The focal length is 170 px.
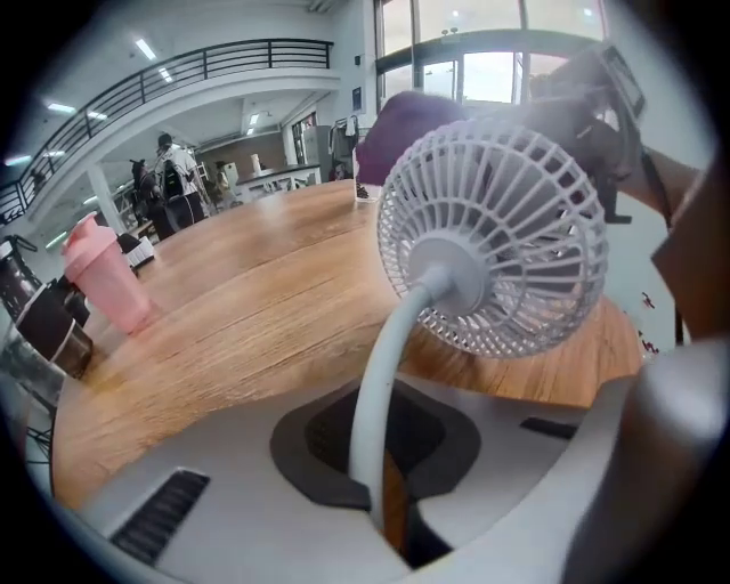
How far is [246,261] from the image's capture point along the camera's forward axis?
227mm

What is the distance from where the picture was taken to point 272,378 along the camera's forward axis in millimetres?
113

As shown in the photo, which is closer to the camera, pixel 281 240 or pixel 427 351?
pixel 427 351

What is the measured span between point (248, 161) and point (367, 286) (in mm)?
6125

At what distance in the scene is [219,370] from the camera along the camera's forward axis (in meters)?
0.11

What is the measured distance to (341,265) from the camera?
215mm

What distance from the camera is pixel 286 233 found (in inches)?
11.39

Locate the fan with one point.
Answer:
(492, 234)

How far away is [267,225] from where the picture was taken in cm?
32.5

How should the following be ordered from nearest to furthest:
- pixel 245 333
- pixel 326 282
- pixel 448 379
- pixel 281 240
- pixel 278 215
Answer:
pixel 448 379 < pixel 245 333 < pixel 326 282 < pixel 281 240 < pixel 278 215

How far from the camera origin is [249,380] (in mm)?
110

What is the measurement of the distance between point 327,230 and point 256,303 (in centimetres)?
17.7

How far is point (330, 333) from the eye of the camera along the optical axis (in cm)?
14.3

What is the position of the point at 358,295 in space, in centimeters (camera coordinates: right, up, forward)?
(-0.9, -0.9, 17.6)

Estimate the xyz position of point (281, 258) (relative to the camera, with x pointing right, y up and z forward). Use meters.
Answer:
(-0.123, 0.042, 0.229)

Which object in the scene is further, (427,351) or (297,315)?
(297,315)

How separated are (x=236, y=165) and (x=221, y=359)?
615.3 centimetres

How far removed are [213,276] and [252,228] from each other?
0.16 m
